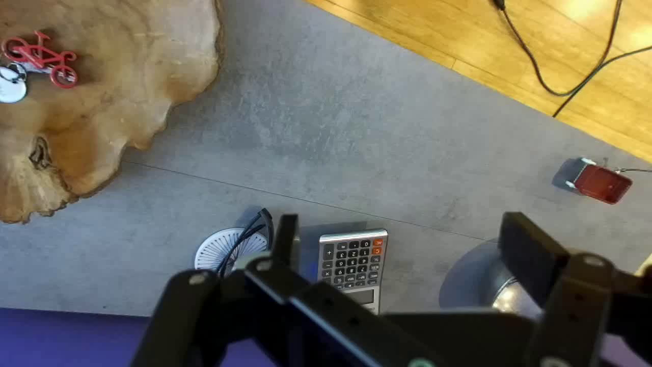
Estimate the distance that separates the red bicycle-shaped charm at 41,55 and the round white tag at 12,86.
They're about 41 mm apart.
Of the red bicycle-shaped charm at 41,55 and the spot at pixel 616,233, which sits deeper in the scene?
The spot at pixel 616,233 lies farther out.
In this picture, how far from the camera is the round white tag at 12,86?
Estimated at 337 mm.
Does the camera see the flat grey counter at 326,128 from a shorter distance than the spot at pixel 129,119? Yes or no?
No.
I'd like to know which is nearer the camera: the spot at pixel 350,101 or the spot at pixel 449,276.
The spot at pixel 350,101 is the nearer one.
Where along the depth axis is the spot at pixel 185,111, counting from the camera?
Close to 406 mm.
Compute the depth of the spot at pixel 290,298 in camera coordinates.
Roughly 94 mm.
what is distance of the spot at pixel 579,273 to the camera
About 109 mm from the camera.
